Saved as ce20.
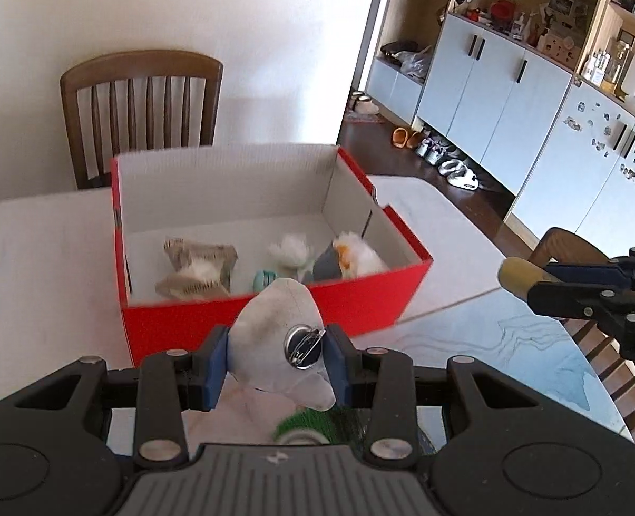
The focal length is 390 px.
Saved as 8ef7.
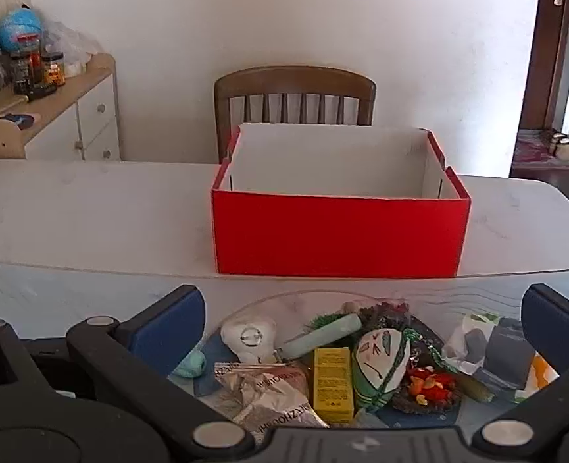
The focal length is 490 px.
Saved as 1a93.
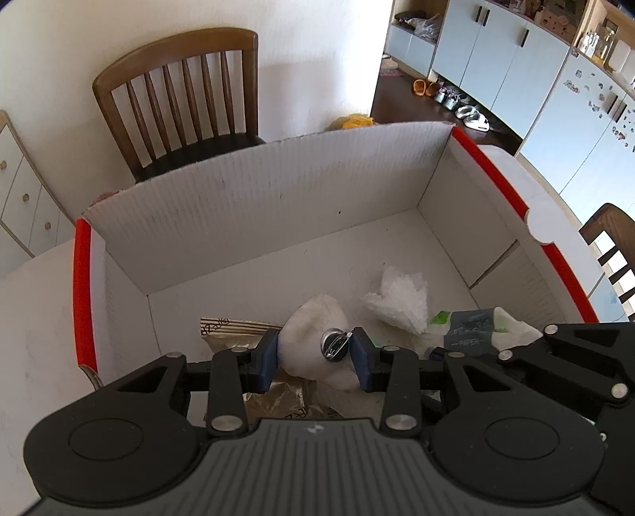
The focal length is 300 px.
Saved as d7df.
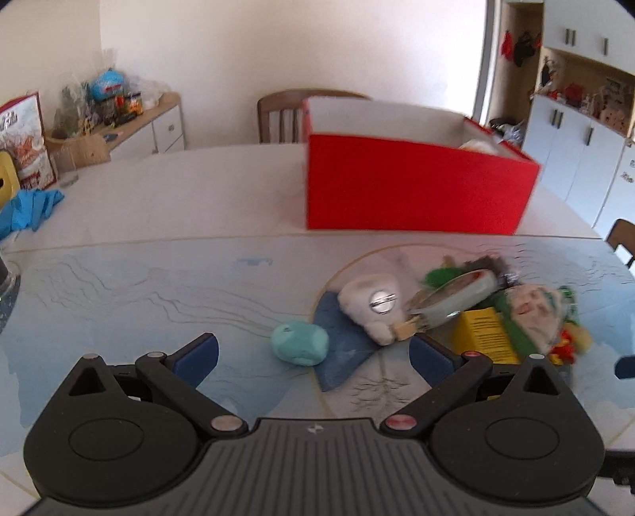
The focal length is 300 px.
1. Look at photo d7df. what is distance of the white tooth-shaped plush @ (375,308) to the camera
8.5 inches.
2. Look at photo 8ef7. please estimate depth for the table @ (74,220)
26.3 inches.
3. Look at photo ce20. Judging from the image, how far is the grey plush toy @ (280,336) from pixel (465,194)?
96.8 inches.
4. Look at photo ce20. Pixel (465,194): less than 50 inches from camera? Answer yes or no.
No.
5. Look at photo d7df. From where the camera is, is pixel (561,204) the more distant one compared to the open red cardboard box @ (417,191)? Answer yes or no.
Yes.
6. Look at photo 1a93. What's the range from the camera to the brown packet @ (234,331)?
7.3 inches.
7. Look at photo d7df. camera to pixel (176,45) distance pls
32.5 inches.
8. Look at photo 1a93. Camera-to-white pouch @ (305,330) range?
5.9 inches.
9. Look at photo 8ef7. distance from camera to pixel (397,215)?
20.3 inches.
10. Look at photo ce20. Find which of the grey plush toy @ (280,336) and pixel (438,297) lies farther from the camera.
Pixel (438,297).
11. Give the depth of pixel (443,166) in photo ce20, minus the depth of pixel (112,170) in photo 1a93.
65.5 inches.
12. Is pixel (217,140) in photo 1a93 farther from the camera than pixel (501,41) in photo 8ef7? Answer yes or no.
No.
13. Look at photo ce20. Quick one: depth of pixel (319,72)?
49.3 inches.
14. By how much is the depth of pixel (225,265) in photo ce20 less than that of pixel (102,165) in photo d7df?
4.3 inches.
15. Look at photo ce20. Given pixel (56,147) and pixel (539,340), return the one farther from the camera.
Pixel (56,147).
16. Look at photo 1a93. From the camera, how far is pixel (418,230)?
11.1 inches.
